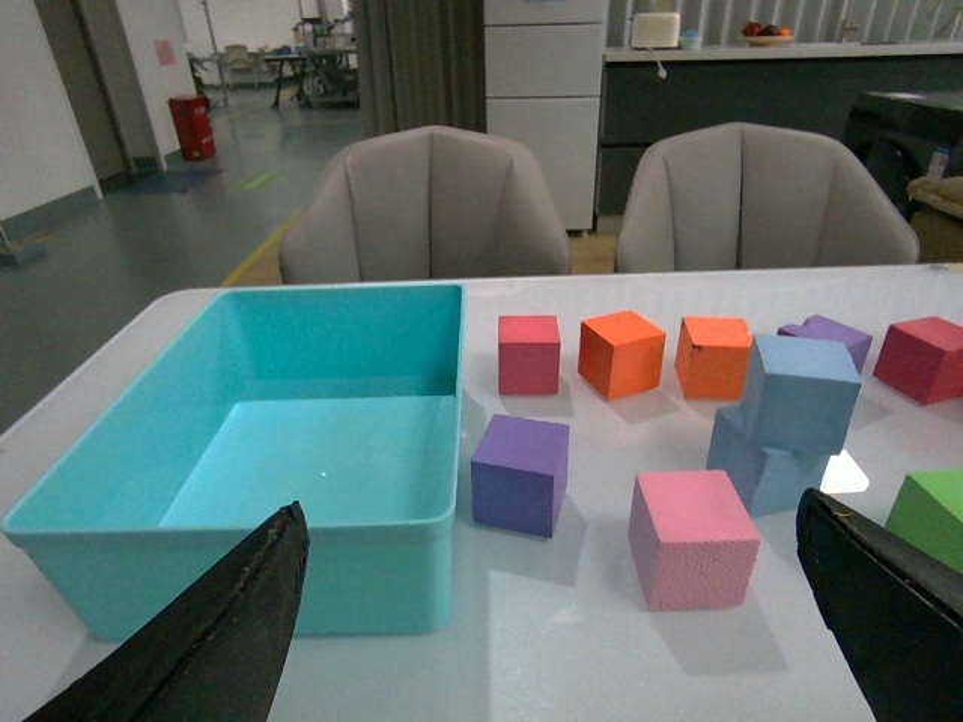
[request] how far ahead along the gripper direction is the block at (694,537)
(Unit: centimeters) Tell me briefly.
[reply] Approximately 17.1 cm.
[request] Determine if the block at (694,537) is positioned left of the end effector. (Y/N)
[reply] N
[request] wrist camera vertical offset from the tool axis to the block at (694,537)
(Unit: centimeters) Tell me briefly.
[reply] 18.6 cm down in the wrist view.
